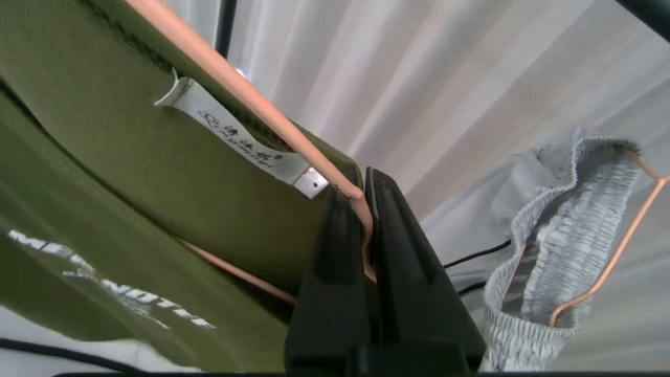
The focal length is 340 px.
The surface at (532, 133) lies at a distance from the surface at (640, 305) of about fifty-seven centimetres.
Between the surface at (665, 120) and the surface at (570, 285), the nearer to the camera turns out to be the surface at (570, 285).
From the viewpoint of this photo, the surface at (640, 305) is ninety-one centimetres away.
In camera coordinates, the surface at (666, 262) has a depth of eighty-two centimetres.
